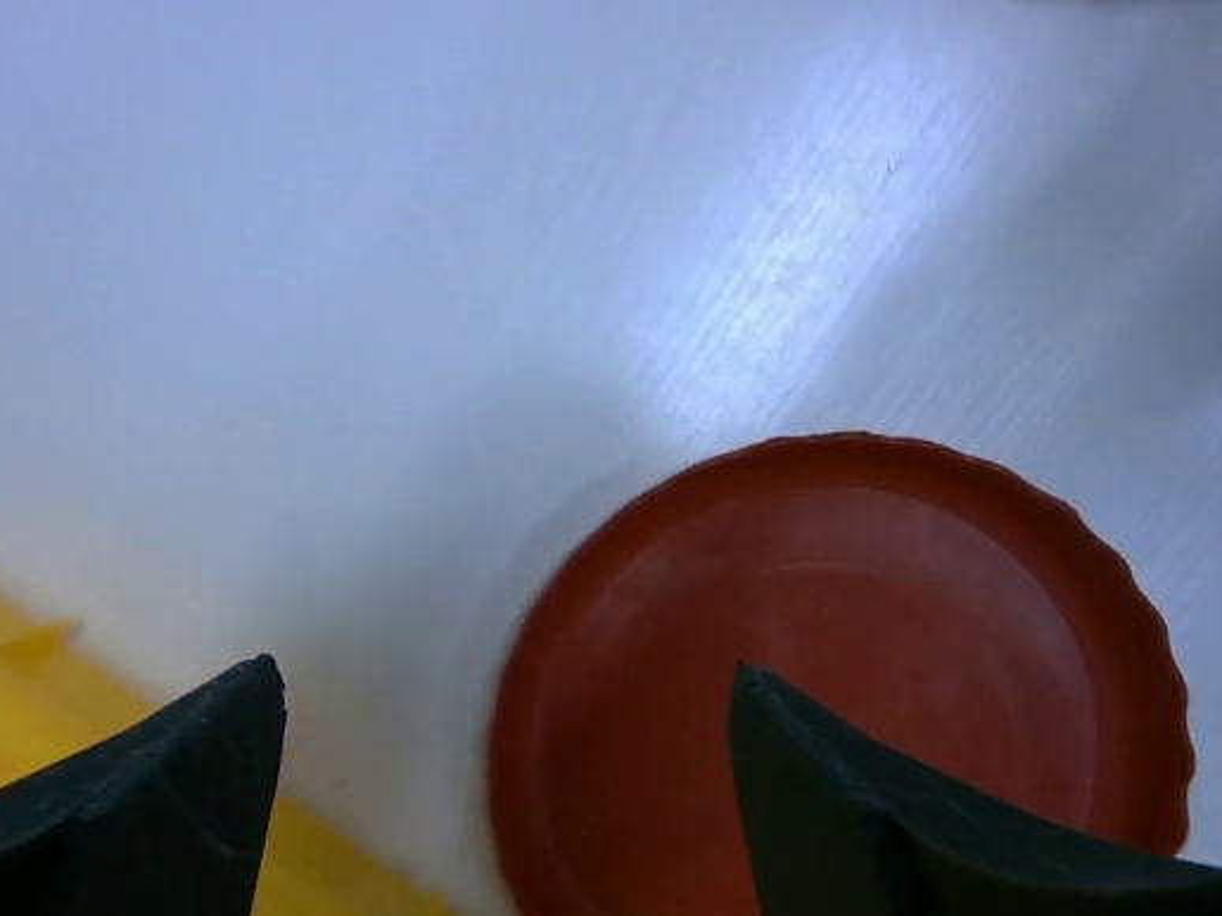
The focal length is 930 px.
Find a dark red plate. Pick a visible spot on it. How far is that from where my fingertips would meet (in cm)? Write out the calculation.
Where the fingertips would meet: at (510, 686), depth ~ 14.9 cm
Dark red plate: at (900, 575), depth ~ 23.7 cm
Forward = object depth - fingertip depth = 23.7 - 14.9 = 8.8 cm
Right of the fingertips ~ 9.6 cm
Down from the fingertips ~ -1.7 cm
Distance = sqrt(forward**2 + right**2 + down**2) = sqrt(8.8**2 + 9.6**2 + (-1.7)**2) = 13.1 cm
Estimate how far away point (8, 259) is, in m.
0.243
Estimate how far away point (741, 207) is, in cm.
23.0
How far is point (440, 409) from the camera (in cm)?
24.1
